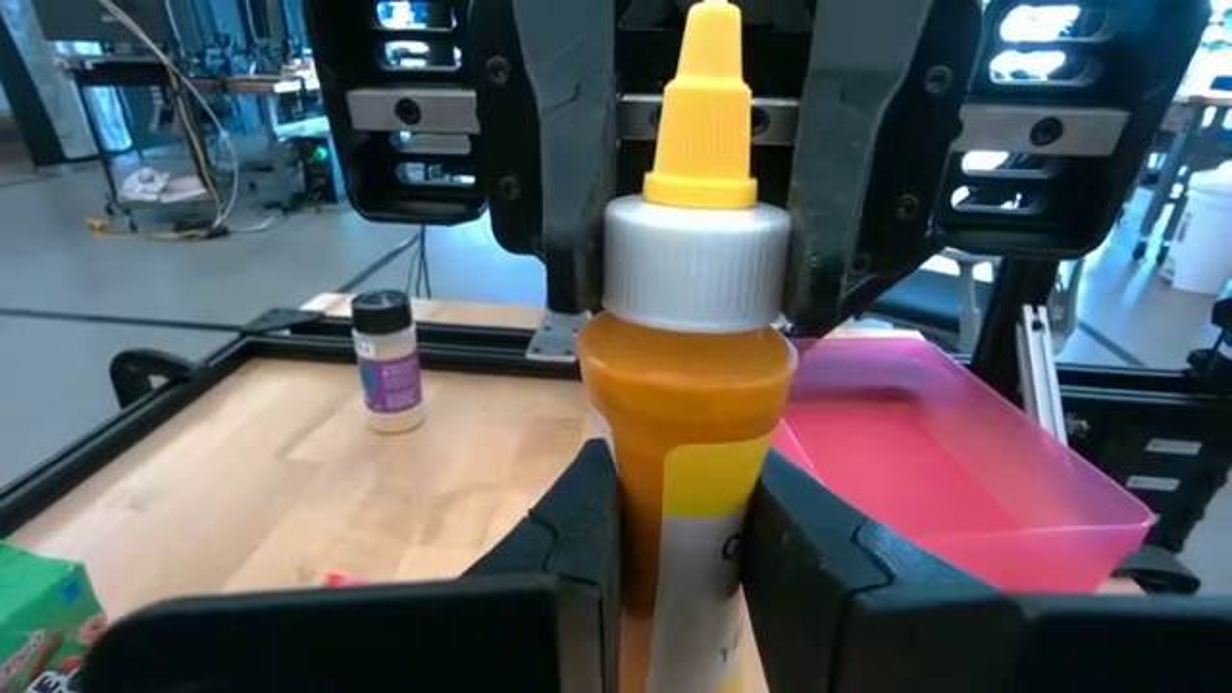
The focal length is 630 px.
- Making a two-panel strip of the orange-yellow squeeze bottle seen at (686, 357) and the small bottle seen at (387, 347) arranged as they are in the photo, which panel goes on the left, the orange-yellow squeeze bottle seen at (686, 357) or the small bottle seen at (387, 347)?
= the small bottle
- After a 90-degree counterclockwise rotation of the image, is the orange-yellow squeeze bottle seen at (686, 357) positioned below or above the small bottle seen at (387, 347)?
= above
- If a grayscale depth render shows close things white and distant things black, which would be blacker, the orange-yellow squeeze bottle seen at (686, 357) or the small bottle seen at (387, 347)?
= the small bottle
